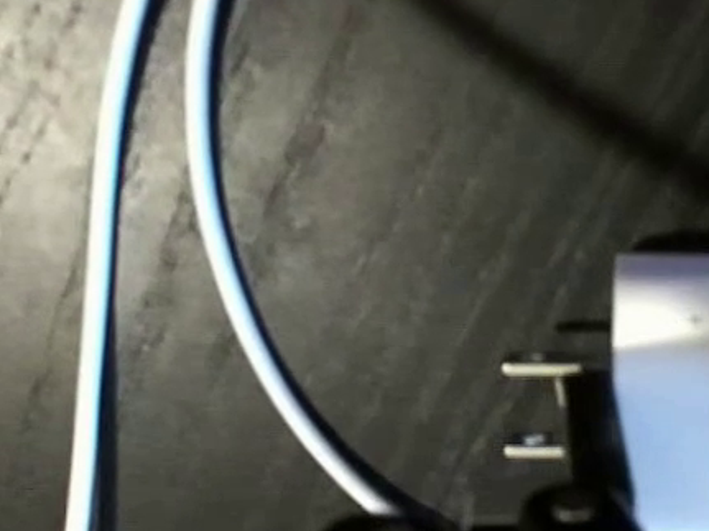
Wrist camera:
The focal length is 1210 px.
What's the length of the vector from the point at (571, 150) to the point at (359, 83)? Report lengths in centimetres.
3.3
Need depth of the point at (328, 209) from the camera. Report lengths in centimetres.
18.8
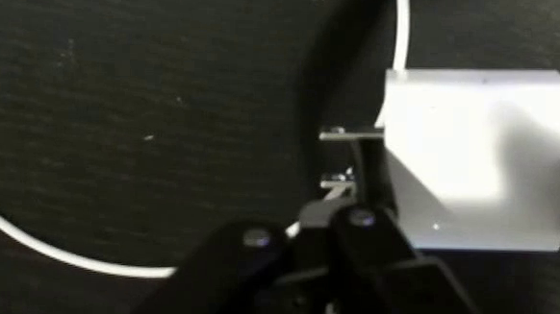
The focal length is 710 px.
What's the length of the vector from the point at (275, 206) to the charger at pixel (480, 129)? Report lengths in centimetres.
8.1
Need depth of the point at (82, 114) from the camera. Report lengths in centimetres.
21.4
